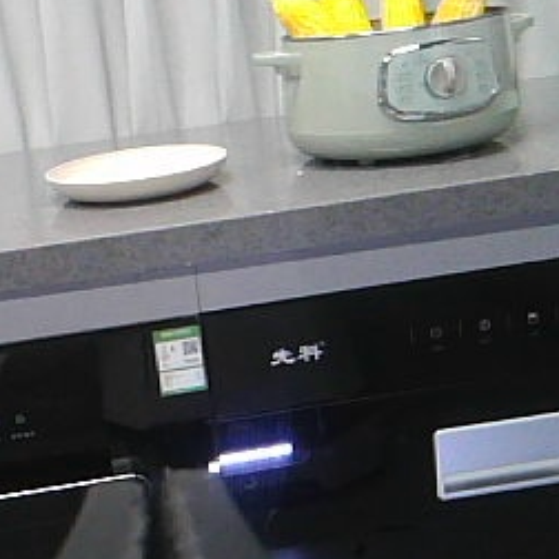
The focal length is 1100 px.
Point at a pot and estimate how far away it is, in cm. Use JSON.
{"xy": [407, 92], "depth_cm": 107.8}
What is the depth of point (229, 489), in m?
1.075
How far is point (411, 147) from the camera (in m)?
1.103
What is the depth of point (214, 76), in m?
1.605
